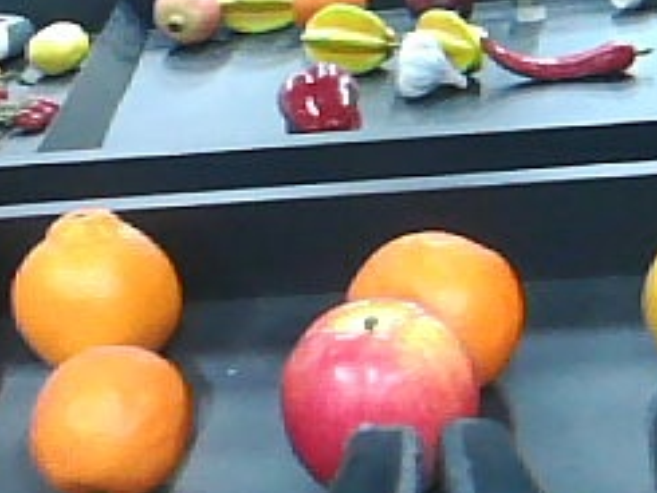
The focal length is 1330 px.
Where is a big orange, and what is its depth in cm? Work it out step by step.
Position in the image: (441, 296)
Edges: (379, 247), (520, 340)
Span in the image = sqrt((520 - 379)^2 + (340 - 247)^2) = 169 px
Actual span ≈ 9.1 cm
Depth = focal length * actual span / span in the image = 1330 * 9.1 / 169 = 71.6 cm
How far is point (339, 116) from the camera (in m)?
1.11
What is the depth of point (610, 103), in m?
1.20
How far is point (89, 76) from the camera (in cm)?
133.9
